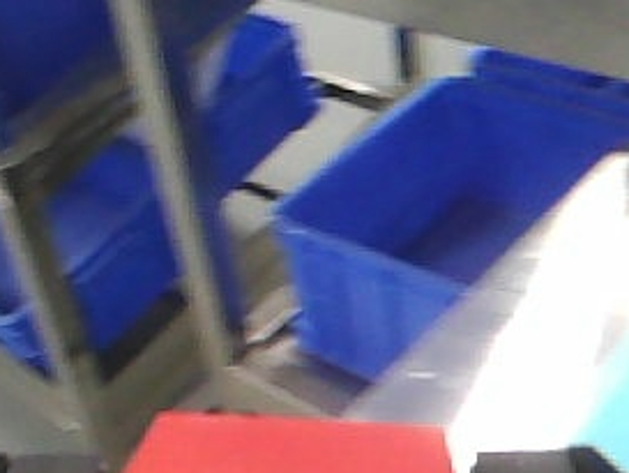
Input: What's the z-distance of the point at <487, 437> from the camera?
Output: 0.49m
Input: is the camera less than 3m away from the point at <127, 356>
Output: yep
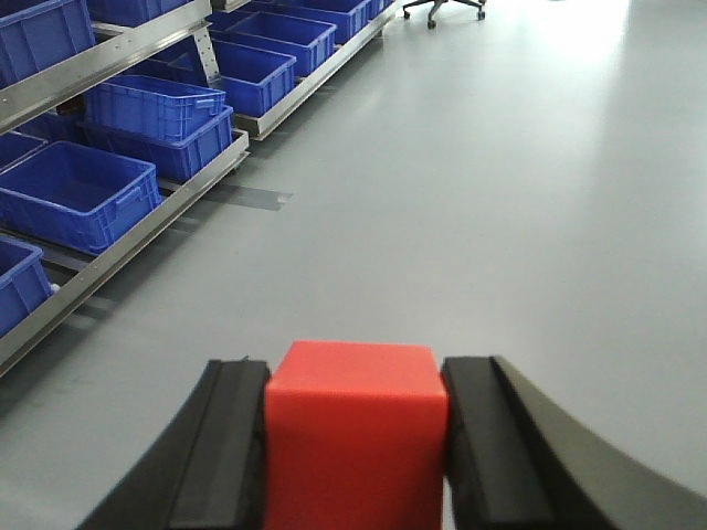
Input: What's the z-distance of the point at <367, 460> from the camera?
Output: 0.10m
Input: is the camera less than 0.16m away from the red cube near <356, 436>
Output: yep
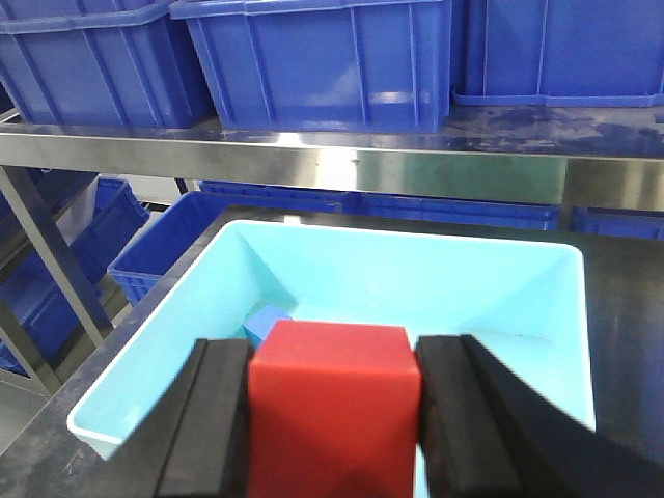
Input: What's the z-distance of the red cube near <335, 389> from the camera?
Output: 0.10m
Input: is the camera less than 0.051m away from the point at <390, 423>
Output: nope
